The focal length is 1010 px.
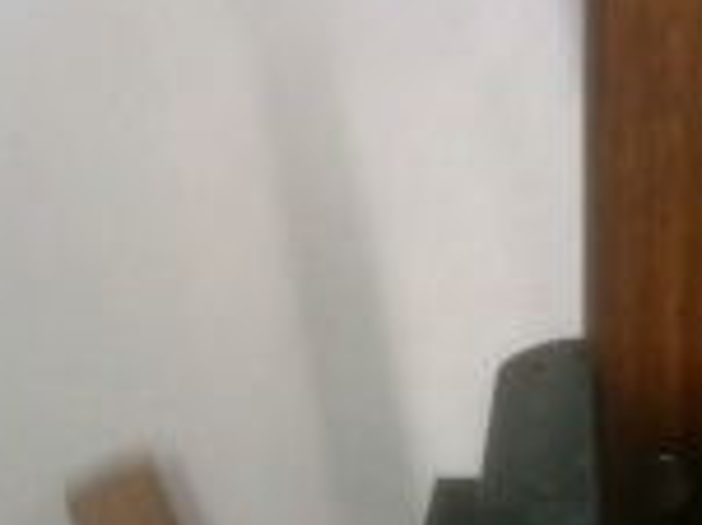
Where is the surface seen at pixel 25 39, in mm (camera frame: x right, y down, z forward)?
(-66, -46, 237)

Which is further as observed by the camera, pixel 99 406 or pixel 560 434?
pixel 99 406

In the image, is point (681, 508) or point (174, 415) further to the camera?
point (174, 415)

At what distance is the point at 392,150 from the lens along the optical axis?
0.225m

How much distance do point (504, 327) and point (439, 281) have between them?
17 millimetres

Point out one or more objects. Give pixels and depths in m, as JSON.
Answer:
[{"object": "knife", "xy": [676, 76], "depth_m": 0.075}]

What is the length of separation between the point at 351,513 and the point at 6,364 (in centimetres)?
7.3

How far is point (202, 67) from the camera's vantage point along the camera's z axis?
233 mm

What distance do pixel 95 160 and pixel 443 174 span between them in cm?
7.2

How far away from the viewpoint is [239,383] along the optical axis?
0.693 ft

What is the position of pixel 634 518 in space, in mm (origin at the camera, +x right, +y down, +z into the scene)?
(25, 22, 84)

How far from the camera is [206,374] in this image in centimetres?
21.2

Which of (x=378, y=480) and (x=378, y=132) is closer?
(x=378, y=480)

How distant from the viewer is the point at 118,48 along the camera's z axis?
23.5cm

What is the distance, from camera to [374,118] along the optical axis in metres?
0.227

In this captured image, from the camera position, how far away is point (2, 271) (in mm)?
222

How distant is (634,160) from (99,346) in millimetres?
157

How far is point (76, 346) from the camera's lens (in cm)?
21.6
